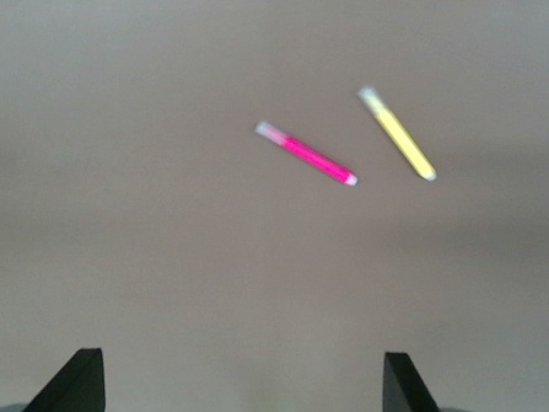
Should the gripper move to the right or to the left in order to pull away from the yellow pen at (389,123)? left
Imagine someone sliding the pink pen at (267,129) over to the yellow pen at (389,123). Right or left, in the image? right
